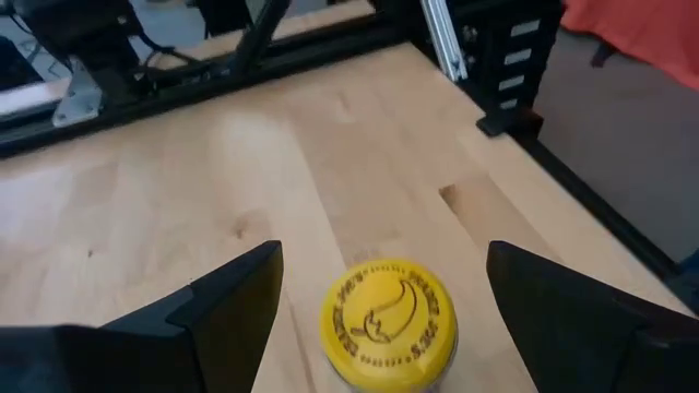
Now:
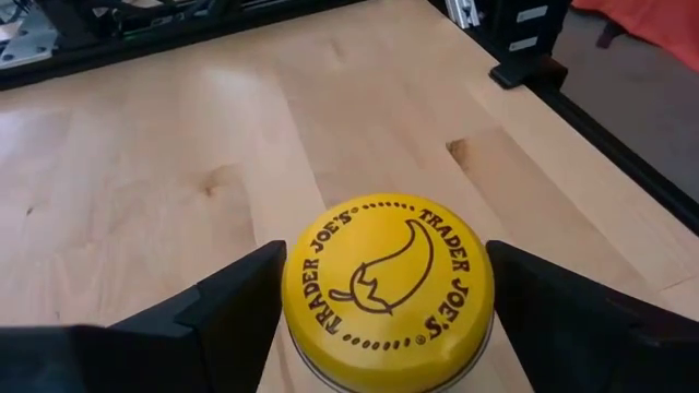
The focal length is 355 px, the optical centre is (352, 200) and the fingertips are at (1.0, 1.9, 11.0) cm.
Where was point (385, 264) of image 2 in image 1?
[385, 311]
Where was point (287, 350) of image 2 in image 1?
[312, 364]
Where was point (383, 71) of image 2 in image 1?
[385, 122]
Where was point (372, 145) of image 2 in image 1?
[377, 191]
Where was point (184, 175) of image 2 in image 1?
[217, 219]
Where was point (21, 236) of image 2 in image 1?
[85, 275]
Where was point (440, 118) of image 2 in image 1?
[434, 165]
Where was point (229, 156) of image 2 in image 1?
[255, 201]
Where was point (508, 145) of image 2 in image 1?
[492, 190]
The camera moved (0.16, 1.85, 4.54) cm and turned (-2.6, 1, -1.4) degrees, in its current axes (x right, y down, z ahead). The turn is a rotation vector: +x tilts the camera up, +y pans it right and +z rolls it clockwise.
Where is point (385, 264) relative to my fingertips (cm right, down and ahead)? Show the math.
Match in image 1: (385, 311)
Lens distortion: small
With the camera's turn undone = (385, 311) rotated by (2.6, -1, 1.4) degrees = (376, 294)
Parallax in y = 294 - 264 = 30 px
Pixels from centre = 294 - 200 = 94 px
Depth = (focal length * move down - pixels from centre * move ahead) / parallax = (355 * 1.85 - 94 * 4.54) / 30 = (656.75 - 426.76) / 30 = 229.99 / 30 = 7.7 cm
Right of the camera = (x - centre x) * depth / focal length = (385 - 352) * 7.7 / 355 = 0.7 cm
Down from the camera = (y - centre y) * depth / focal length = (264 - 200) * 7.7 / 355 = 1.4 cm
Offset = (right, down, depth) - fingertips = (0.7, 1.4, 7.7) - (1.0, 1.9, 11.0) = (-0.3, -0.5, -3.3) cm
Would closing now pinch that exact spot? maybe
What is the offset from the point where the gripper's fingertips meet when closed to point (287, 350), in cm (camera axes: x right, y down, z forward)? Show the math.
Match in image 1: (312, 364)
Lens distortion: small
With the camera's turn undone = (312, 364) rotated by (2.6, -1, 1.4) degrees = (303, 344)
Parallax in x = 303 - 287 = 16 px
Pixels from centre = 303 - 352 = -49 px
Depth = (focal length * move right - pixels from centre * move ahead) / parallax = (355 * 0.16 - (-49) * 4.54) / 16 = (56.8 - (-222.46)) / 16 = 279.26 / 16 = 17.5 cm
Right of the camera = (x - centre x) * depth / focal length = (287 - 352) * 17.5 / 355 = -3.2 cm
Down from the camera = (y - centre y) * depth / focal length = (350 - 200) * 17.5 / 355 = 7.4 cm
Offset = (right, down, depth) - fingertips = (-3.2, 7.4, 17.5) - (1.0, 1.9, 11.0) = (-4.2, 5.5, 6.5) cm
Would closing now pinch that exact spot? no
